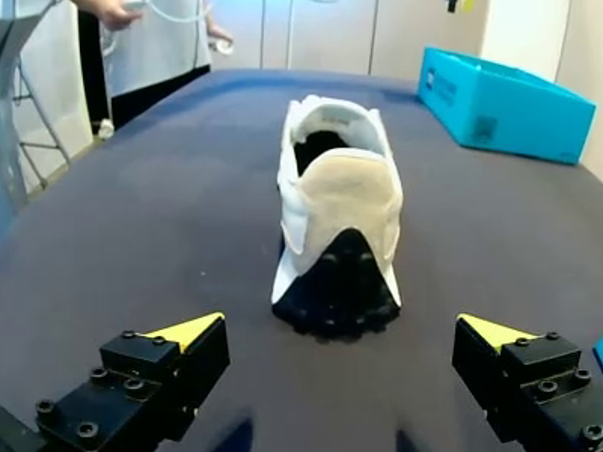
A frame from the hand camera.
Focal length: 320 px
Where along the depth axis is the shoe seen at (336, 285), counting from the camera, in inches? Use a full sentence. Answer: The picture puts the shoe seen at (336, 285) at a depth of 7.1 in.
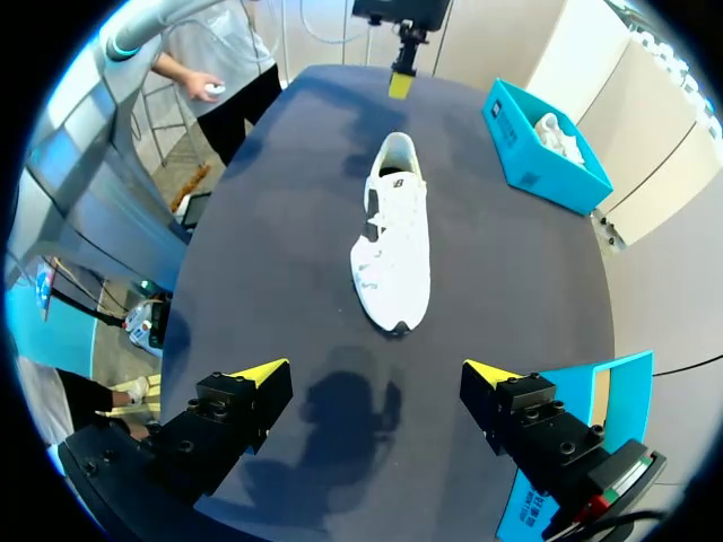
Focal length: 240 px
Where along the depth axis is the shoe seen at (390, 254), counting from the camera, in inches? Use a full sentence. Answer: The picture puts the shoe seen at (390, 254) at a depth of 11.6 in.
